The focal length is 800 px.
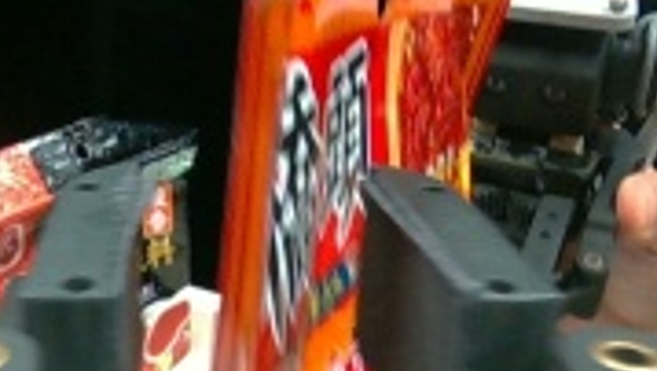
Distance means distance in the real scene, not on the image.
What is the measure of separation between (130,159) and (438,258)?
343mm

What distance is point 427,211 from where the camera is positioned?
0.332ft

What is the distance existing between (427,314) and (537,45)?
0.673 ft

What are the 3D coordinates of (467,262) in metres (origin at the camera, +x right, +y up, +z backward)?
(0.014, -0.008, -0.086)

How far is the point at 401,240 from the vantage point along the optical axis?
9.6 centimetres

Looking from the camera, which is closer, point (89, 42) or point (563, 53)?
point (563, 53)

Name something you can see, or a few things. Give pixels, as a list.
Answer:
- bag (343,174)

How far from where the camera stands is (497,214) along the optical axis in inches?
11.29

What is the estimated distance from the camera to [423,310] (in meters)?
0.089

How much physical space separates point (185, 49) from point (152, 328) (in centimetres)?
95.5

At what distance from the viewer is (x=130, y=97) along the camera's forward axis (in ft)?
4.648

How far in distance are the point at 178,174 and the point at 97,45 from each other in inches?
41.68

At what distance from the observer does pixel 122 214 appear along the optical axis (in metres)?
0.101

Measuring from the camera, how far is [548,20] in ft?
0.887

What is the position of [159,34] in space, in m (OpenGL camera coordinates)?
(-0.288, 0.255, -1.355)

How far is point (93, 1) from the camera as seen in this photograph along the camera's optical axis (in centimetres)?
139.5

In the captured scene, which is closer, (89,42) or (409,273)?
(409,273)
